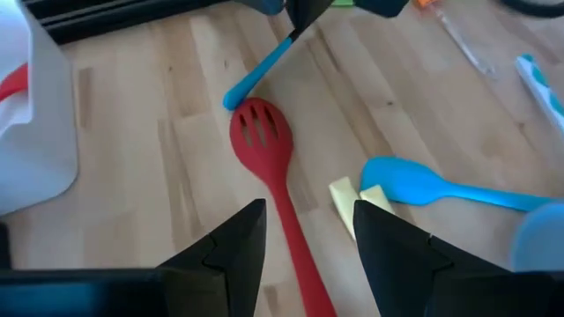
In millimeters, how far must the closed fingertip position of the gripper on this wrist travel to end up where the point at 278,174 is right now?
137

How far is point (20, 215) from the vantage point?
0.806ft

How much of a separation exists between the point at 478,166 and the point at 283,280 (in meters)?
0.193

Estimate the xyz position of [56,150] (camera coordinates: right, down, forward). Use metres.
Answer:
(-0.192, -0.009, 0.238)

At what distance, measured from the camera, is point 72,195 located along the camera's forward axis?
0.252m

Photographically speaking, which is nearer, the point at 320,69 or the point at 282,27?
the point at 320,69

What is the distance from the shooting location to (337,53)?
1.004 feet

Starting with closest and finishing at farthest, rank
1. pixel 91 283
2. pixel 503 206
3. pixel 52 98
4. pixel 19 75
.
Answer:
1. pixel 91 283
2. pixel 503 206
3. pixel 52 98
4. pixel 19 75

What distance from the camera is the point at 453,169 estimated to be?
0.246 meters

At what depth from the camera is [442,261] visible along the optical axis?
2.42 inches

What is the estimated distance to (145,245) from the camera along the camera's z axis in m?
0.231

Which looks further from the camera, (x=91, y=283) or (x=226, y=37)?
(x=226, y=37)

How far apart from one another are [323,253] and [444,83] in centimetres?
20.8

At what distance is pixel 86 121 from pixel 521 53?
17.81 inches

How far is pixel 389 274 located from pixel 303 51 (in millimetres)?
276

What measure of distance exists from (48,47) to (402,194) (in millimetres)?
362

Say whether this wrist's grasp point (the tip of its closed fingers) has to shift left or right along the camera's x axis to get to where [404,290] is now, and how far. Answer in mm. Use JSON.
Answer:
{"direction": "right", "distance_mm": 20}

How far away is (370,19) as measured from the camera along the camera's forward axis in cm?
32.5

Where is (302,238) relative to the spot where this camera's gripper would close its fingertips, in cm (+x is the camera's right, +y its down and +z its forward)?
(0.4, 4.2, 11.5)

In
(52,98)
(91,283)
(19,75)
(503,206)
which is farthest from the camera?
(19,75)

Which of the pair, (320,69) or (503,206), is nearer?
(503,206)

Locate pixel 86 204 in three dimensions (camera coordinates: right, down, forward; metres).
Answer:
(-0.173, 0.038, 0.247)

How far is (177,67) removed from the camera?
0.307 m

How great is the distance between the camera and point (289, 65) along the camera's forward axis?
30.2 cm

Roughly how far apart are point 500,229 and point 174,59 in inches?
13.67

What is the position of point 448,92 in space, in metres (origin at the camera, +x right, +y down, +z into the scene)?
(0.162, -0.067, 0.280)

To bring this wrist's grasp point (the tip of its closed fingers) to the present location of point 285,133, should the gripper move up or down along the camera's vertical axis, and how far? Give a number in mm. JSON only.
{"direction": "up", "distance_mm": 44}
